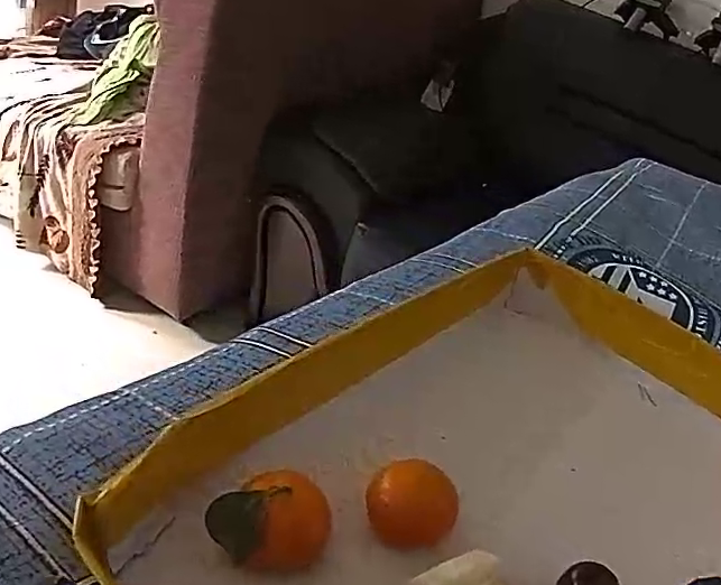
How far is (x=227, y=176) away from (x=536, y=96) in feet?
2.484

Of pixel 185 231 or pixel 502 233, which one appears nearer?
pixel 502 233

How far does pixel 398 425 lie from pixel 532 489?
6.7 cm

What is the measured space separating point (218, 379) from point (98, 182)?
1.375 meters

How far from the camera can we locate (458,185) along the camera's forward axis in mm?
1548

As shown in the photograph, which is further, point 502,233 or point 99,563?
point 502,233

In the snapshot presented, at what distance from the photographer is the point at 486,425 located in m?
0.321

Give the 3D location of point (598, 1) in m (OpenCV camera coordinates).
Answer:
(0.616, -0.789, 1.644)

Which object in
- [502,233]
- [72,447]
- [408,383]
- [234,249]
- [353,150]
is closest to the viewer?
[72,447]

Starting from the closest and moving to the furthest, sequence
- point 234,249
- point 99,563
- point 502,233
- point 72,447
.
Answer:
1. point 99,563
2. point 72,447
3. point 502,233
4. point 234,249

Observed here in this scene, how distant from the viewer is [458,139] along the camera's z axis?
5.133ft

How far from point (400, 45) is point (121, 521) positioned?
62.33 inches

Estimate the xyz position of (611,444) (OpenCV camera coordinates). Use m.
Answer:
(0.128, 0.075, 0.328)

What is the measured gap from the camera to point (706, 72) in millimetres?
1443

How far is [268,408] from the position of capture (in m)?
0.273

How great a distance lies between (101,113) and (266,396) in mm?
1600

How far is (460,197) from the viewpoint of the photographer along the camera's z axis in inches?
59.60

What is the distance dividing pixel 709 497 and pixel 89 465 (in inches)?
11.43

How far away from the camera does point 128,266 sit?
1.622 metres

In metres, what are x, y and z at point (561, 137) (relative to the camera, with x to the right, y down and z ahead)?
(0.470, -0.377, 1.566)

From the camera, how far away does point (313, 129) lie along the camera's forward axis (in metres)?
1.406

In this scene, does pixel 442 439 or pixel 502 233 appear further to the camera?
pixel 502 233

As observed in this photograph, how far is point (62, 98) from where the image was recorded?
1.764 m
